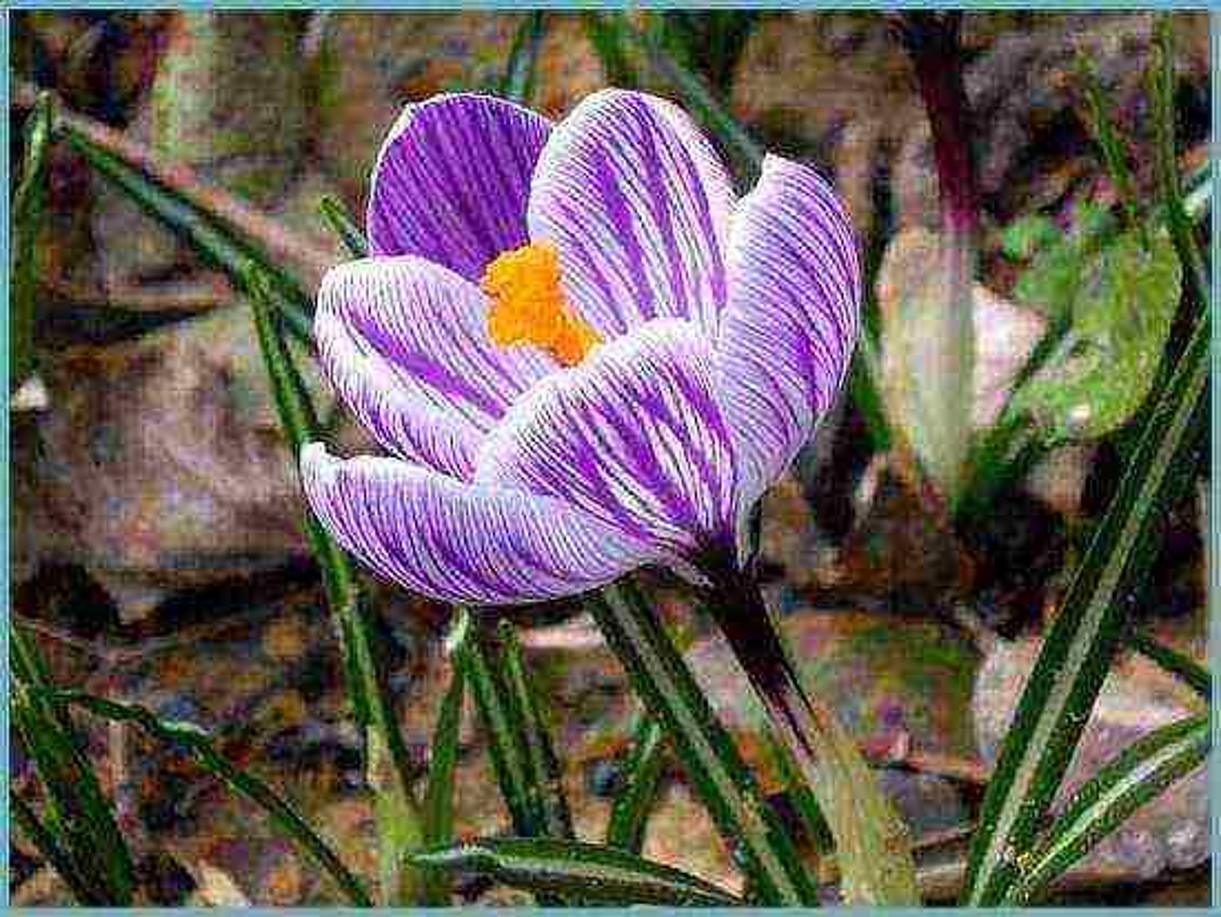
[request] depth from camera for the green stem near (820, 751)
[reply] 26.9 centimeters
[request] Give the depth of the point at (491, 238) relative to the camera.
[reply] 28.1 centimeters
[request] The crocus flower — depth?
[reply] 26.6 centimeters
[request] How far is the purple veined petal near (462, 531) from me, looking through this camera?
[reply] 24.3 centimeters
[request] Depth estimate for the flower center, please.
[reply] 26.0 centimeters
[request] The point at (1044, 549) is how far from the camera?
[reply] 39.1 centimeters
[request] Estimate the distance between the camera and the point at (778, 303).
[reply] 24.6 centimeters
